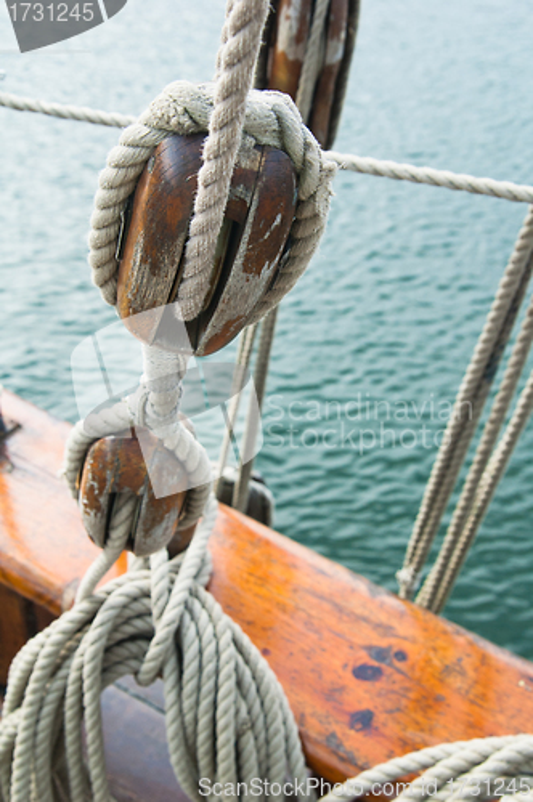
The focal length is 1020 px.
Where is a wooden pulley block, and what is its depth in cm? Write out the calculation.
Position in the image: (233, 251)
Edge pixels: (150, 344), (256, 146)
Span in pixels = sqrt((256 - 150)^2 + (344 - 146)^2) = 225 px
True span: about 16.0 cm
Distance from the camera = focal length * true span / span in pixels = 1020 * 16.0 / 225 = 72.5 cm
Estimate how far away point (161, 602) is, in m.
0.963
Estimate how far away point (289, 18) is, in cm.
102.2
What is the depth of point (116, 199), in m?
0.731
